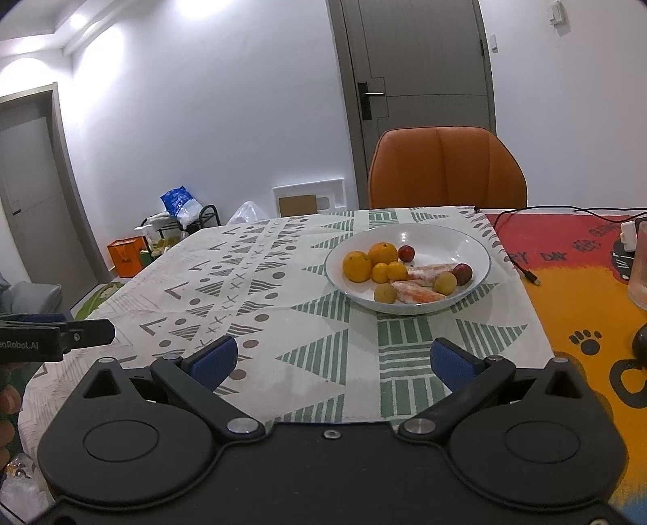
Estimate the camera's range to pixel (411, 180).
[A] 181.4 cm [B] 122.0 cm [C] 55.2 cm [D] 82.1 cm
D
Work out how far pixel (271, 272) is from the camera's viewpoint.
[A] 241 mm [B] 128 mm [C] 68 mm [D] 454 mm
D
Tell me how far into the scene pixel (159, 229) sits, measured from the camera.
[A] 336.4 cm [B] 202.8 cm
B
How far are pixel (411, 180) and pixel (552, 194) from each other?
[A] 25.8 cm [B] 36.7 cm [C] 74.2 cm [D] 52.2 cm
C
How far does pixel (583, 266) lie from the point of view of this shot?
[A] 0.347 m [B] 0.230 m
A
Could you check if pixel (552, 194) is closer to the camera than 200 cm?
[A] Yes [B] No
A
